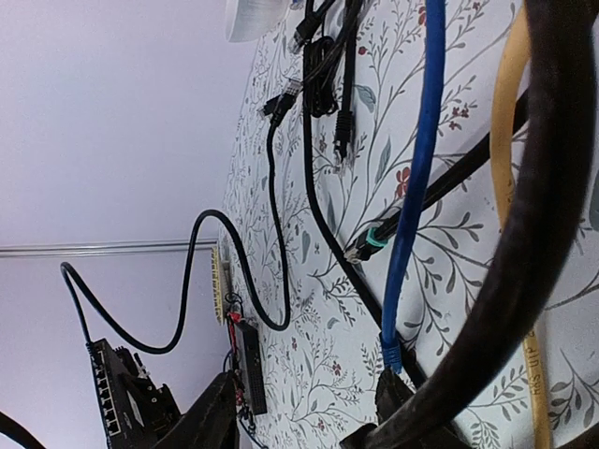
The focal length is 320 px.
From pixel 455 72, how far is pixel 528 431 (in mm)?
154

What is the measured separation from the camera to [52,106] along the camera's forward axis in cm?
43.0

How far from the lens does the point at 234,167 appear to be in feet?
2.16

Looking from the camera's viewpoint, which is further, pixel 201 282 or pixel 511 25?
pixel 201 282

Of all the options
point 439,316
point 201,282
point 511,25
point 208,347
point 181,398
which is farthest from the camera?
point 201,282

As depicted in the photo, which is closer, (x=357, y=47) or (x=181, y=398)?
(x=357, y=47)

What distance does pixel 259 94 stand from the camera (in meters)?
0.44

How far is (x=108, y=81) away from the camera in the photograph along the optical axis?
43.4 cm

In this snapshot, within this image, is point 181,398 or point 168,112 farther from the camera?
point 181,398

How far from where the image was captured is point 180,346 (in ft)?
2.77

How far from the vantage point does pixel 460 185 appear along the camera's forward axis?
0.12 metres

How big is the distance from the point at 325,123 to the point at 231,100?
1.206 feet

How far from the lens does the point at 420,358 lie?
0.490 feet

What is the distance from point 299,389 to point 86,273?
85.1 cm

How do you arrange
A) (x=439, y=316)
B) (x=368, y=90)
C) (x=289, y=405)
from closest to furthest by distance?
(x=439, y=316)
(x=368, y=90)
(x=289, y=405)

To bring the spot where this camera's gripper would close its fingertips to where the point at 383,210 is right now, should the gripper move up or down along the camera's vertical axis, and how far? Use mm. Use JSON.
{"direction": "up", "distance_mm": 60}

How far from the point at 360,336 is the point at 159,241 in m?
0.90

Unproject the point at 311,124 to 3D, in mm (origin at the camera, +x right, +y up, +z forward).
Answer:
(8, 79, 249)

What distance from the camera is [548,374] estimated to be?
0.264 ft

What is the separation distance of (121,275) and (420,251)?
3.196ft

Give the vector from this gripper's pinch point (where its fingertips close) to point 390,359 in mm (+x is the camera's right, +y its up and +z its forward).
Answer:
(46, -19, 59)

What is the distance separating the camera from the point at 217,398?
0.07 meters

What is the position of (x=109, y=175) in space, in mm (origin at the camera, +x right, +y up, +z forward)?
(-441, 109, 637)

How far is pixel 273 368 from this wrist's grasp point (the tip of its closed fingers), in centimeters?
37.3

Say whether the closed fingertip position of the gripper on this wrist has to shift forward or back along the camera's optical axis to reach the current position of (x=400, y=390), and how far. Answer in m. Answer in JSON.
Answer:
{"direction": "back", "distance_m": 0.018}

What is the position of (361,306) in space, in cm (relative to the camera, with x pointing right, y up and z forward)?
(4.0, -5.5, 20.5)

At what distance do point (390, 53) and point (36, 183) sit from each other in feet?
2.64
